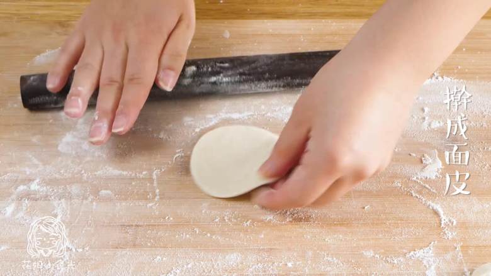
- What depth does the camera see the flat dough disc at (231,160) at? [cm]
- ~59.6 cm
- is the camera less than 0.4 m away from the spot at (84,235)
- no
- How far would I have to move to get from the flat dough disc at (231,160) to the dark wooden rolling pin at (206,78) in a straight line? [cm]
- ~8.1 cm
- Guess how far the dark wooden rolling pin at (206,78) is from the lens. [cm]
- ~63.1 cm
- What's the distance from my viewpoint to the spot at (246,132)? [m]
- ~0.611 m
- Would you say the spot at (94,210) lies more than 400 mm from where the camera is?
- yes
